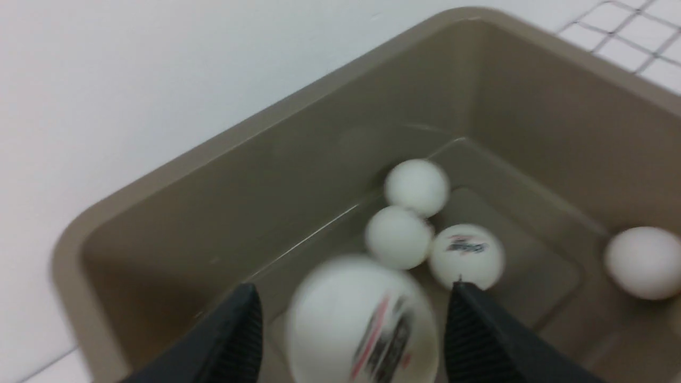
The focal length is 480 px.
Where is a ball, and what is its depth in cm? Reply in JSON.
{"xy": [417, 181], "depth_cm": 32.0}
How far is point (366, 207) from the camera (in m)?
0.340
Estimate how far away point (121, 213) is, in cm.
22.1
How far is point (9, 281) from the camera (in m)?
0.212
